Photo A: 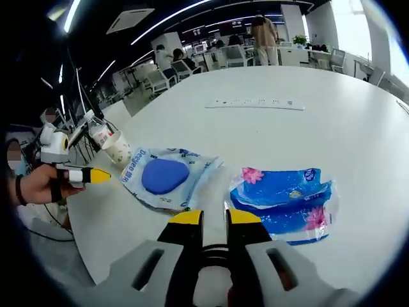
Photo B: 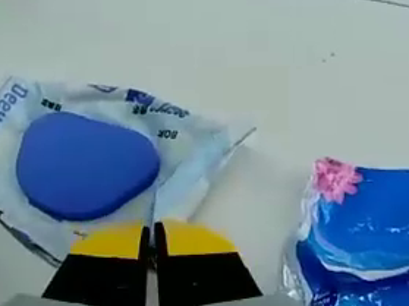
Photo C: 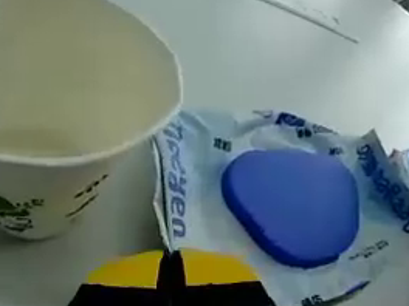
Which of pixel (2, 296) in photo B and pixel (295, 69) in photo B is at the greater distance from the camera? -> pixel (295, 69) in photo B
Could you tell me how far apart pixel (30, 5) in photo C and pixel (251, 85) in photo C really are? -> 18.1 cm
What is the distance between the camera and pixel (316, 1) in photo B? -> 26.8 cm
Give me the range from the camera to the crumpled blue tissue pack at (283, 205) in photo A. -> 12.3 cm
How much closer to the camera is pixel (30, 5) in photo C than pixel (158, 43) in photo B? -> 17.9 cm
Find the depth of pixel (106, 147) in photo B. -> 18.6 cm
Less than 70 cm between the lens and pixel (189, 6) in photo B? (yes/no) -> yes
